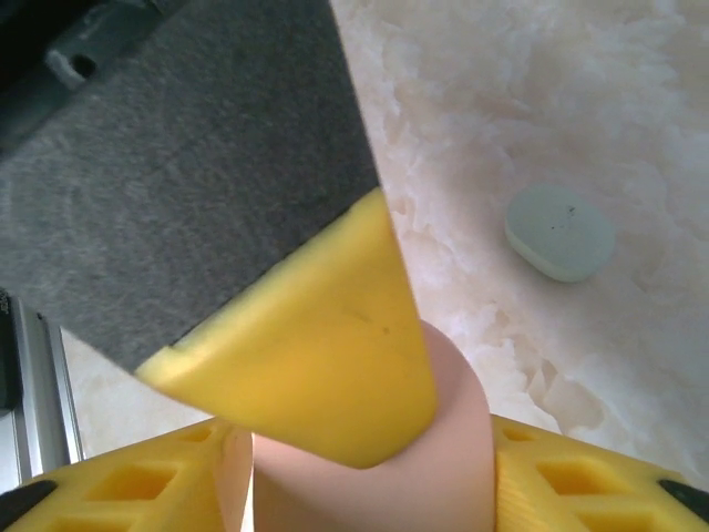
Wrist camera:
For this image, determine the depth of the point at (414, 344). About 0.060 m
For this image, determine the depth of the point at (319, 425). About 0.061 m
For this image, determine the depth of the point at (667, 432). About 0.210 m
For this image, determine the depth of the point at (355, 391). About 0.060 m
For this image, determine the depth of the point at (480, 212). About 0.273 m
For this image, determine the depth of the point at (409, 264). About 0.273 m
